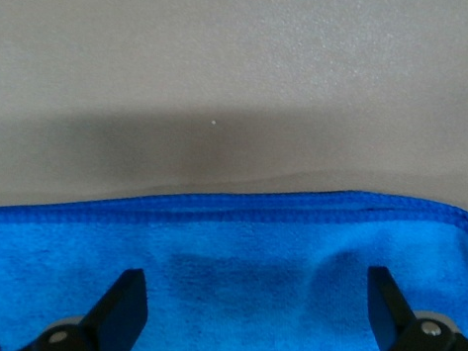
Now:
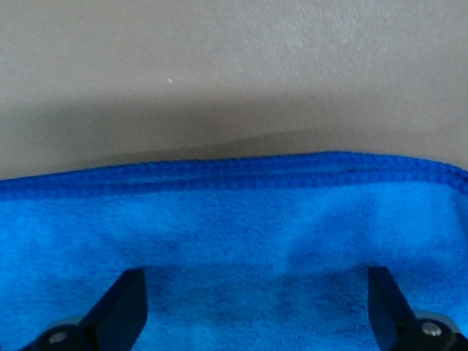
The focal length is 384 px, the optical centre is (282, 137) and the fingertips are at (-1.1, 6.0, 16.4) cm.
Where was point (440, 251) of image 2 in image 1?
[446, 284]
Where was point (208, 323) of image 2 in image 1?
[234, 342]
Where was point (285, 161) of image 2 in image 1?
[312, 198]
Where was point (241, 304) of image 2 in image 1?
[265, 325]
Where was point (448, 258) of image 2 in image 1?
[453, 290]
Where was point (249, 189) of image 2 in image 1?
[281, 222]
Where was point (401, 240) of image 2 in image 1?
[411, 273]
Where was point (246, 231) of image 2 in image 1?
[276, 260]
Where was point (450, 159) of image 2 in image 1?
[457, 202]
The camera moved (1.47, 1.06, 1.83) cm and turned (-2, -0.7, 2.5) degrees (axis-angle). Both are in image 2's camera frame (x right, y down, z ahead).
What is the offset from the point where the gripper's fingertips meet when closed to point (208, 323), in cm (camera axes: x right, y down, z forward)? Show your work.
Match in image 1: (234, 342)
Lens distortion: small
Without the rotation = (234, 342) rotated by (2, 0.7, -2.5) degrees = (248, 327)
Disparity in x = 248 − 208 = 40 px
Pixels from centre = 248 − 282 = -34 px
Depth = (focal length × move right − pixels from centre × move ahead) ÷ disparity = (384 × 1.47 − (-34) × 1.83) ÷ 40 = (564.48 − (-62.22)) ÷ 40 = 626.7 ÷ 40 = 15.7 cm
Right of the camera = (x − centre x) × depth ÷ focal length = (208 − 282) × 15.7 ÷ 384 = -3.0 cm
Down from the camera = (y − centre y) × depth ÷ focal length = (323 − 137) × 15.7 ÷ 384 = 7.6 cm
Offset = (right, down, depth) − fingertips = (-3.0, 7.6, 15.7) − (-1.1, 6.0, 16.4) = (-1.9, 1.6, -0.7) cm
If I closed now, would that point be between the fingertips? maybe
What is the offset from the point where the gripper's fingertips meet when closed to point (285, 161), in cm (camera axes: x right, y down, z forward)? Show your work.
Match in image 1: (312, 198)
Lens distortion: small
Without the rotation = (312, 198) rotated by (2, 0.7, -2.5) degrees = (319, 183)
Disparity in x = 319 − 285 = 34 px
Pixels from centre = 319 − 282 = 37 px
Depth = (focal length × move right − pixels from centre × move ahead) ÷ disparity = (384 × 1.47 − 37 × 1.83) ÷ 34 = (564.48 − 67.71) ÷ 34 = 496.77 ÷ 34 = 14.6 cm
Right of the camera = (x − centre x) × depth ÷ focal length = (285 − 282) × 14.6 ÷ 384 = 0.1 cm
Down from the camera = (y − centre y) × depth ÷ focal length = (161 − 137) × 14.6 ÷ 384 = 0.9 cm
Offset = (right, down, depth) − fingertips = (0.1, 0.9, 14.6) − (-1.1, 6.0, 16.4) = (1.2, -5.1, -1.8) cm
If I closed now, would that point be between the fingertips? no
